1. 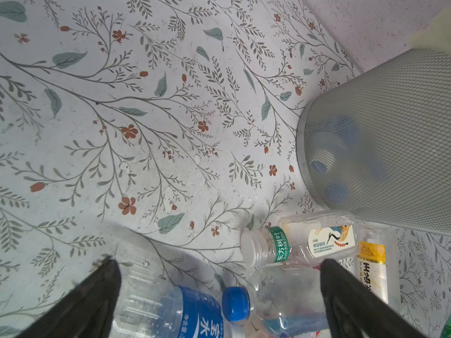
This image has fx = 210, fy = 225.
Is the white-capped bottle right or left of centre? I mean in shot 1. right
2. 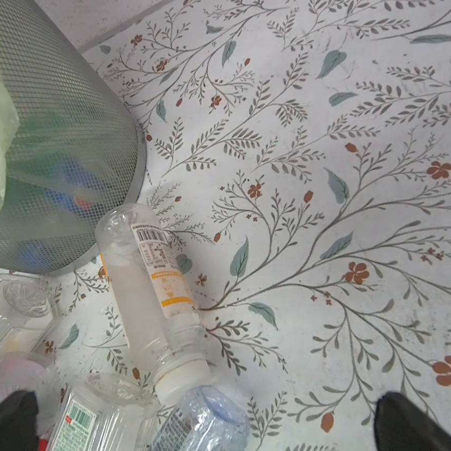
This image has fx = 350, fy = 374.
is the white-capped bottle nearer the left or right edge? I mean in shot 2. left
